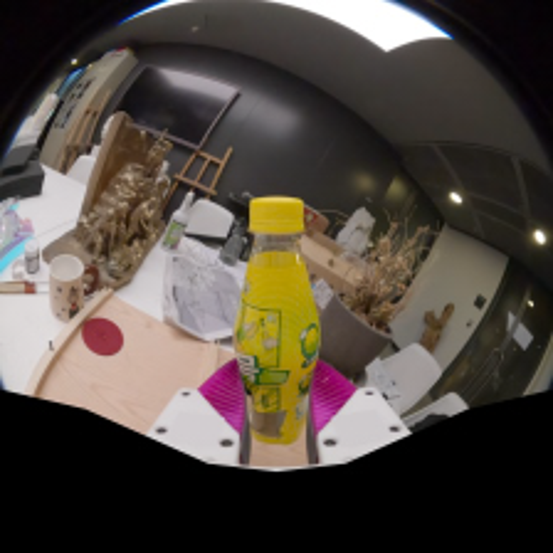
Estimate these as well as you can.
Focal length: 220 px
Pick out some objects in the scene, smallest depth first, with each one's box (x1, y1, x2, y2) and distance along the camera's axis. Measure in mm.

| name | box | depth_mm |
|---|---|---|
| gold sculpture | [74, 136, 173, 281] | 502 |
| gray planter | [318, 294, 390, 378] | 513 |
| white chair | [380, 343, 442, 415] | 1132 |
| white chair | [185, 200, 235, 239] | 1639 |
| small wooden ladder | [175, 148, 232, 198] | 2072 |
| crumpled white plastic bag | [336, 207, 375, 254] | 2240 |
| gold sculpture | [420, 304, 454, 353] | 2609 |

